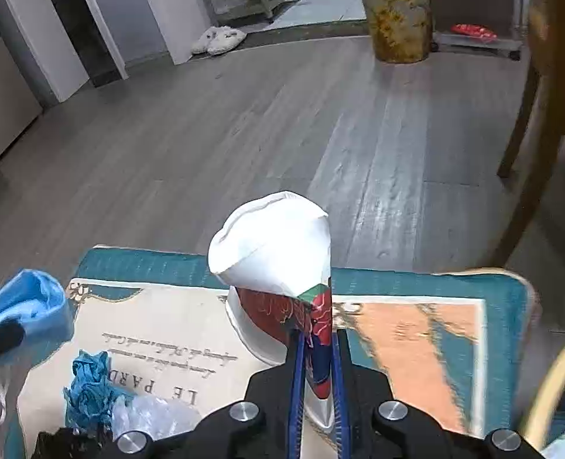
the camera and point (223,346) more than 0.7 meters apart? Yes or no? no
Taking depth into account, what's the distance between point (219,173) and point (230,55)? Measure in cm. 92.4 centimeters
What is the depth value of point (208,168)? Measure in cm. 92.8 centimeters
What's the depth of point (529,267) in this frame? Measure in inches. 19.8 inches
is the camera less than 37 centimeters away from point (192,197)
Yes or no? no
